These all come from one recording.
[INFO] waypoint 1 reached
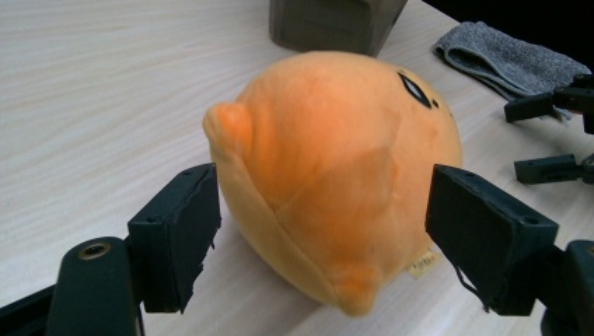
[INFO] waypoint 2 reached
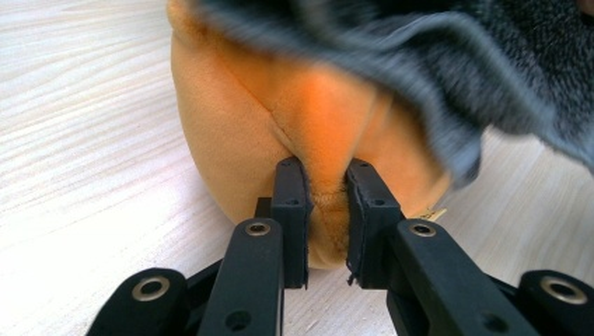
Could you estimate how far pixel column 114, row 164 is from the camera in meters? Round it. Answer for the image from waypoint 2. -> Maybe 0.16 m.
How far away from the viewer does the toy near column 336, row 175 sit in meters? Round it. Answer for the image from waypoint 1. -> The camera is 0.12 m from the toy near column 336, row 175.
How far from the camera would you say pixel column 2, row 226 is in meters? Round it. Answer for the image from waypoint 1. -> It's 0.17 m away.
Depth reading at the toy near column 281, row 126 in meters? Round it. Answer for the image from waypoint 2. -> I'd estimate 0.10 m.
